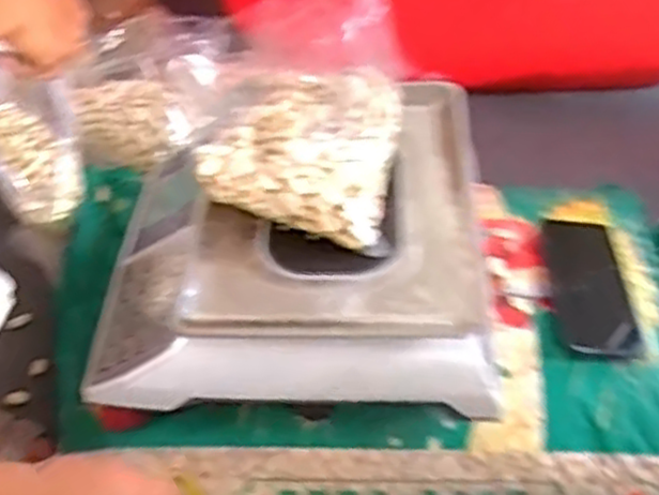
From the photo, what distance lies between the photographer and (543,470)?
2.328 ft

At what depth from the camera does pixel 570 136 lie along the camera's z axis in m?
1.427

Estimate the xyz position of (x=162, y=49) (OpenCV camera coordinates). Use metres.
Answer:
(-0.212, -0.250, 1.013)

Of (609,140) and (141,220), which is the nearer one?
(141,220)

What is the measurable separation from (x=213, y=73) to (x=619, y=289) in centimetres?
57.9

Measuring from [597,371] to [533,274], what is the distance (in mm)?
117

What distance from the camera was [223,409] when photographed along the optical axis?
0.707 meters

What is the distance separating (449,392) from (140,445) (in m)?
0.283

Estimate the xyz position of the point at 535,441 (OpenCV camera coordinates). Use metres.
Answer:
(0.181, 0.171, 0.710)

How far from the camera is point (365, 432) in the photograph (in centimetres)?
70.6

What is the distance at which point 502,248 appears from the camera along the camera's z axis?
0.821 metres

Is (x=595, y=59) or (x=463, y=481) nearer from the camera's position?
(x=463, y=481)

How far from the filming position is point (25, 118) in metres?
0.861

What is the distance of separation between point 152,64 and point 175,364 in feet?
1.663

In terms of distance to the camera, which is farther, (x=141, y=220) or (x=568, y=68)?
(x=568, y=68)

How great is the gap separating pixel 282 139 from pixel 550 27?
61.5cm

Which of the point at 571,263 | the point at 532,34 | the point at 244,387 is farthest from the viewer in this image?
the point at 532,34

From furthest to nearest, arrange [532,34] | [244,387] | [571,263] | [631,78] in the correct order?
[631,78] > [532,34] > [571,263] > [244,387]

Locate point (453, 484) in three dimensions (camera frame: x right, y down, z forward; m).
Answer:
(0.110, 0.211, 0.719)

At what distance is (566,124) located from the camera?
1.427 meters

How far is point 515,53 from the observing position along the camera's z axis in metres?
1.181

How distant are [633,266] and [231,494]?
460 mm

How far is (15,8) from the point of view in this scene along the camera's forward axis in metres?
0.607
